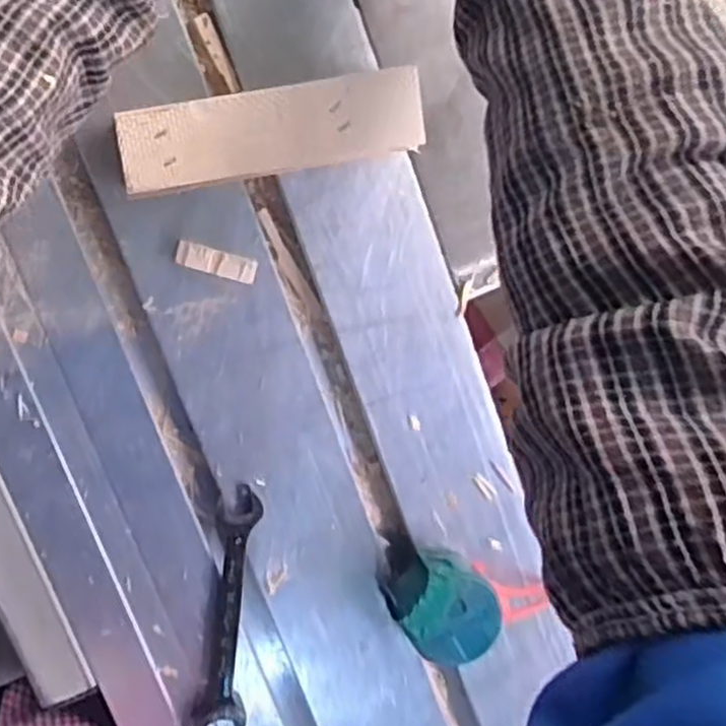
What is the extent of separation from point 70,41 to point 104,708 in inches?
17.71

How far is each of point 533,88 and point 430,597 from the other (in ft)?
1.14

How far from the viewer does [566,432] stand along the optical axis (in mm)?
293

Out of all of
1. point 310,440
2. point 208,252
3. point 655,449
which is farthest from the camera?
point 310,440

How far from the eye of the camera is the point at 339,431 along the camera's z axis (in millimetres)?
535

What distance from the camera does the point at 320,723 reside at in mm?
584

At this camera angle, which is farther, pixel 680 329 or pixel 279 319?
pixel 279 319

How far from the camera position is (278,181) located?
0.47 m

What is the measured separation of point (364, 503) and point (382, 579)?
55mm

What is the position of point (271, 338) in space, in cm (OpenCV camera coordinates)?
(-6.2, -1.8, 49.5)

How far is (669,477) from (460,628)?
323 millimetres

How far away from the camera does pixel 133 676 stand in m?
0.54

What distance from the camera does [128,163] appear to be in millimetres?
402

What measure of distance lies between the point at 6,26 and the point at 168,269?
0.22 meters

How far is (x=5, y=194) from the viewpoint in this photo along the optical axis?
273mm

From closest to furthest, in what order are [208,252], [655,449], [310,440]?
[655,449], [208,252], [310,440]

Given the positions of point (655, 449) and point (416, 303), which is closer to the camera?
point (655, 449)

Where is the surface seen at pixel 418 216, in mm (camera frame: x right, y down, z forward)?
(33, -98, 506)

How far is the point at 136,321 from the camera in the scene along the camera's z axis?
0.47 metres

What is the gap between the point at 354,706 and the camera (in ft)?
1.95

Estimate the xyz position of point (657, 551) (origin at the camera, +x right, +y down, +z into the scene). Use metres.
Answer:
(0.083, 0.053, 0.268)

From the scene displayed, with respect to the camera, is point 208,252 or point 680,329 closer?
point 680,329

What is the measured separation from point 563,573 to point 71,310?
11.81 inches
